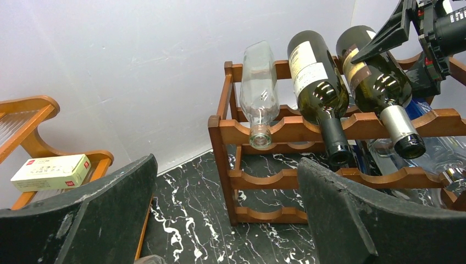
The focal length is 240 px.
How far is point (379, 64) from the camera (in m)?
0.35
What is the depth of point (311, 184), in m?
0.12
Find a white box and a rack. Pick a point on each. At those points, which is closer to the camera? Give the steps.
White box: pixel (55, 172), depth ≈ 41.9 cm
Rack: pixel (363, 127), depth ≈ 31.9 cm
Depths: 31.9 < 41.9
Answer: rack
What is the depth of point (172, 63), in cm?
55.7
